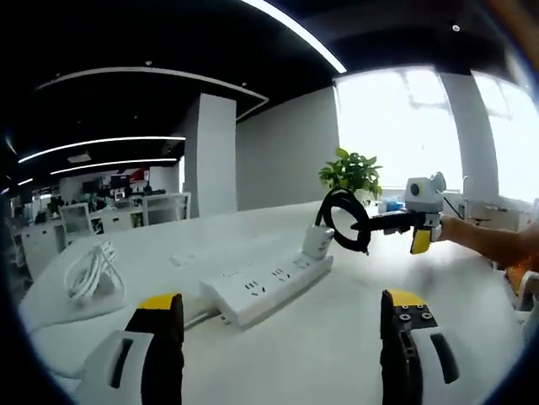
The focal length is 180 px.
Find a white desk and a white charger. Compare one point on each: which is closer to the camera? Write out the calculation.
White desk: pixel (337, 354), depth ~ 11.7 cm
White charger: pixel (317, 242), depth ~ 26.9 cm
Comparison: 11.7 < 26.9
Closer to the camera: white desk
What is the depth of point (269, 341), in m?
0.142
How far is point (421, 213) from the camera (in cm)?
24.3
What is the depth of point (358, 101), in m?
2.005
